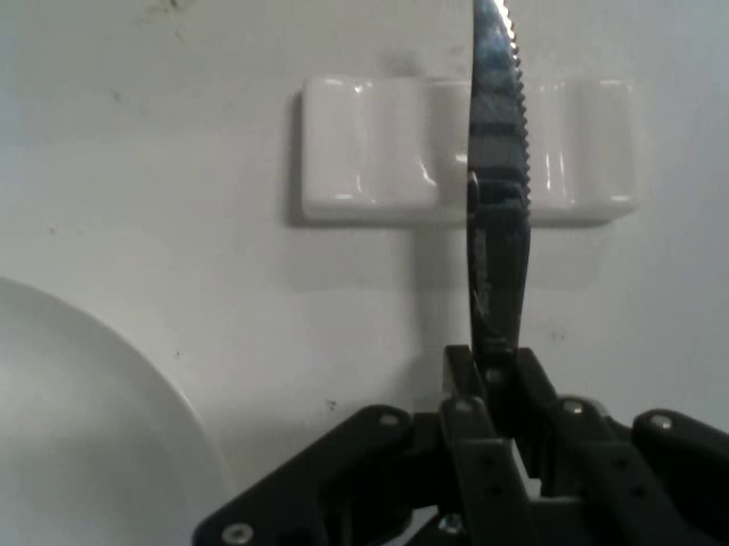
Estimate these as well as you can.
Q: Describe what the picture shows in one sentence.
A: A black gripper holds a serrated metal knife over a white ceramic block with grooves, with part of a white plate to the left on a white surface.
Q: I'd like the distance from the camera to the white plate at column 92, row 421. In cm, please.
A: 21.0
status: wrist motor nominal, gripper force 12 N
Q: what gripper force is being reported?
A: The gripper force is 12 N.
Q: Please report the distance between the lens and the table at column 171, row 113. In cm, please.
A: 22.1
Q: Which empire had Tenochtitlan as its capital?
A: The Aztec Empire
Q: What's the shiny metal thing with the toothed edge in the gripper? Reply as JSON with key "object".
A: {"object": "knife"}
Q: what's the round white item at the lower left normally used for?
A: Serving food
